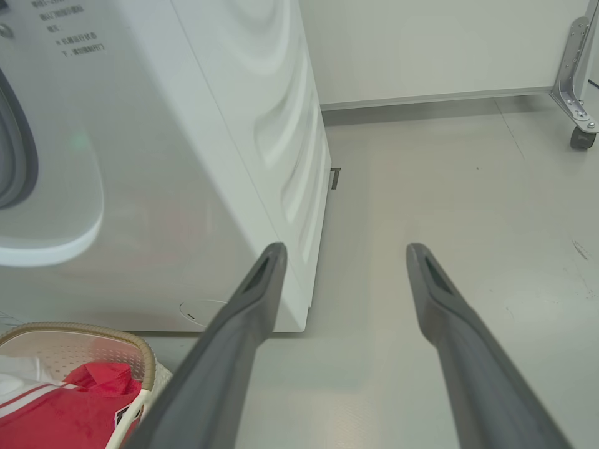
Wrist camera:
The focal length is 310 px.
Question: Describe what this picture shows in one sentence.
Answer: A wrist-camera view of two grey gripper fingers over a pale floor, with a white front-loading washing machine on the left and a basket of red and white fabric at the lower left.

Question: Quick check: how far is the metal caster bracket at (577, 119) from the spot at pixel (77, 343), in centimetres?
Answer: 103.9 cm

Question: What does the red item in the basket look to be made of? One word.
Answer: Fabric

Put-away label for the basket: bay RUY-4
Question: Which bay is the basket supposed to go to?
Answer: Bay RUY-4

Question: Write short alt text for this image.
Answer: Gripper fingers in front of a white washer and a laundry basket.

Question: Is the metal caster bracket at (577, 119) nearer to the camera than the spot at pixel (77, 343), or the other way round?
Answer: the spot at pixel (77, 343)

Question: Estimate the camera's range to the spot at pixel (568, 161). Give it in centimetres.
Answer: 63.2 cm

